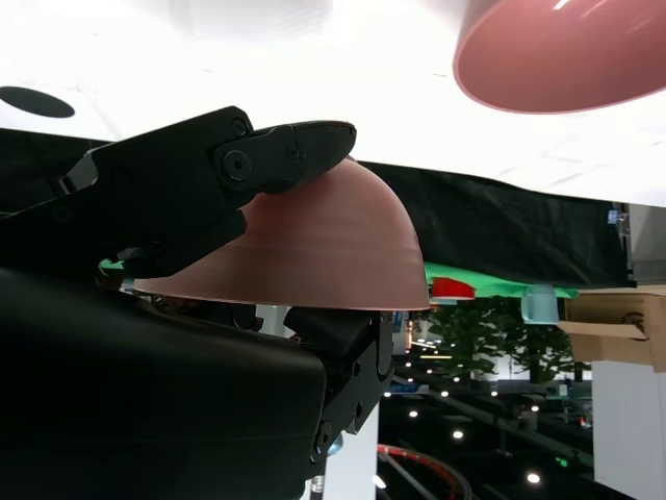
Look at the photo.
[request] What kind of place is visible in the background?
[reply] A large indoor space with ceiling lights
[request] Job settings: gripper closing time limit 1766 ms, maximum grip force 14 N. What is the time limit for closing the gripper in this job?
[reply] 1766 ms
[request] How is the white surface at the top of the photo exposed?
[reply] It is very bright and looks overexposed, with little detail showing.
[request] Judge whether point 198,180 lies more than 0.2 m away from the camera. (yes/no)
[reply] No
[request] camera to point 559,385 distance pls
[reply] 4.875 m
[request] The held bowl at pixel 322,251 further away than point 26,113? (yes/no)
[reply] No
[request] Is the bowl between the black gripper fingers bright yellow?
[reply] No, the bowl between the gripper fingers is pink.
